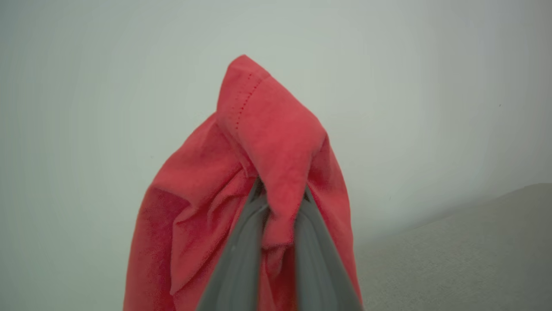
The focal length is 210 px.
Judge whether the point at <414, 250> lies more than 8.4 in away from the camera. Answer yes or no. Yes.
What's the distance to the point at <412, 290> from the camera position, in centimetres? 30.8
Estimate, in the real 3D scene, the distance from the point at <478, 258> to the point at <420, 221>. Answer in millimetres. 295
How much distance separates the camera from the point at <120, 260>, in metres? 0.440
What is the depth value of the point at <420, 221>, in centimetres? 62.6
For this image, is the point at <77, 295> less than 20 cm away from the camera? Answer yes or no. No.
